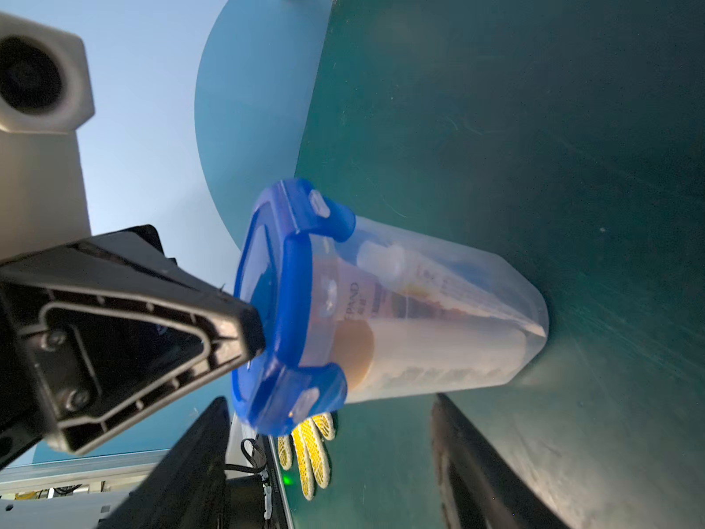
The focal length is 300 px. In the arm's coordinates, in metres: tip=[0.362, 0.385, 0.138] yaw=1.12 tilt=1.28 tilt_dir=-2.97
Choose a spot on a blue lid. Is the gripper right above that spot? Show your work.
Blue lid: pixel (279, 392)
Spot straight below the gripper: (548, 409)
Error right in the picture ≈ -0.006 m
Error up in the picture ≈ 0.007 m
Picture right, in the arm's axes = (cos(yaw), sin(yaw)) = (cos(1.12), sin(1.12)) = (0.436, 0.900)
Picture up, in the arm's axes = (-sin(yaw), cos(yaw)) = (-0.900, 0.436)
Move = error right · picture right + error up · picture up = -0.006 · (0.436, 0.900) + 0.007 · (-0.900, 0.436) = (-0.009, -0.002) m
Target = tip + move = (0.362, 0.385) + (-0.009, -0.002) = (0.353, 0.383) m
Length of the move = √((-0.009)² + (-0.002)²) = 0.009 m
Lined up (within 0.02 m)? 0.009 < 0.02, so yes
